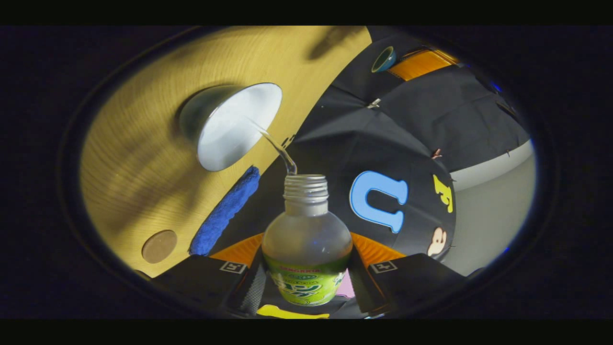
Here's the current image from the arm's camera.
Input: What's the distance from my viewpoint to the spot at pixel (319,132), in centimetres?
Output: 63.1 cm
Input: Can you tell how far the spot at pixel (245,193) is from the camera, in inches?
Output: 17.3 in
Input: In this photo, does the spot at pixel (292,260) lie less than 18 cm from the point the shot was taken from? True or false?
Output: true
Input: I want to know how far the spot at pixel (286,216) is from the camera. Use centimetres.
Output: 9.6 cm
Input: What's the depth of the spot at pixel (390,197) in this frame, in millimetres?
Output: 596 mm
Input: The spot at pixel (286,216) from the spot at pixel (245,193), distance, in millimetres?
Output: 387 mm
